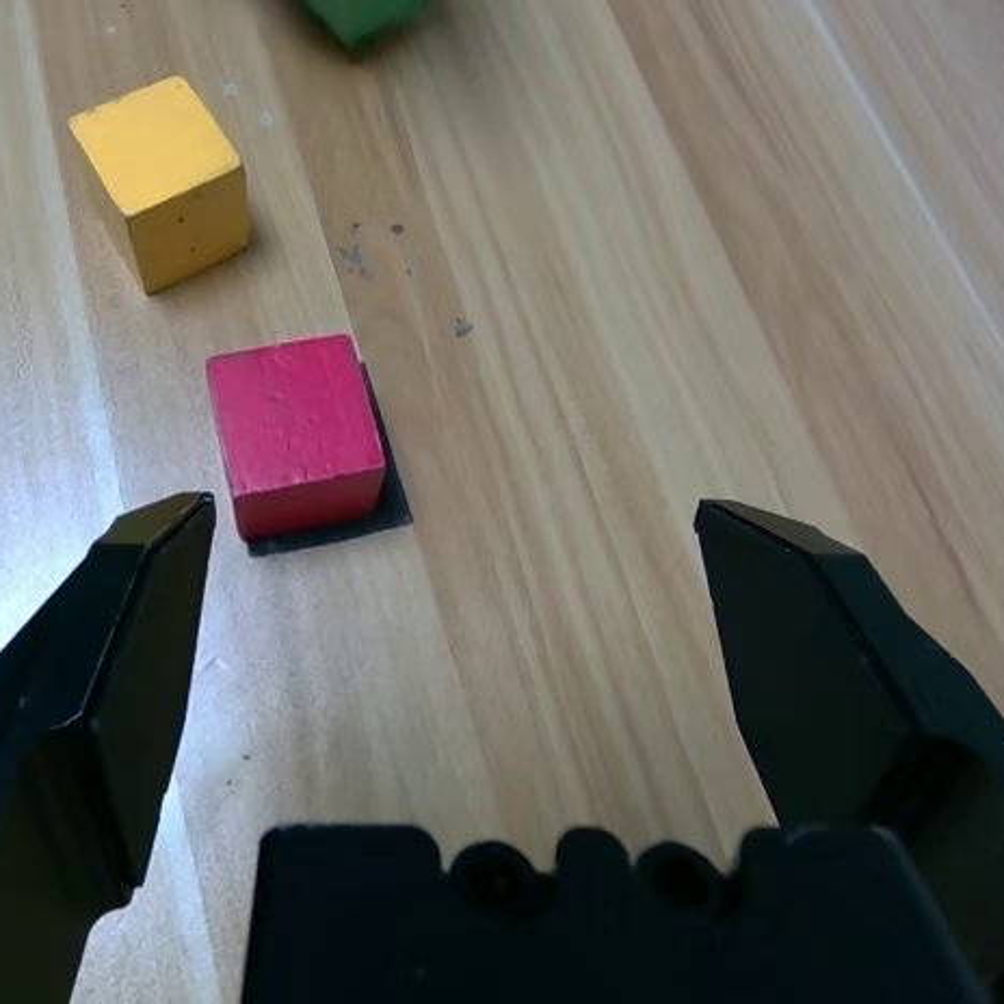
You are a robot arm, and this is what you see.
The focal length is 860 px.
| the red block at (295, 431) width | 3.9 cm |
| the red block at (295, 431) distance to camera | 21.8 cm |
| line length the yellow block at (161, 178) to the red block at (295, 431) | 8.7 cm |
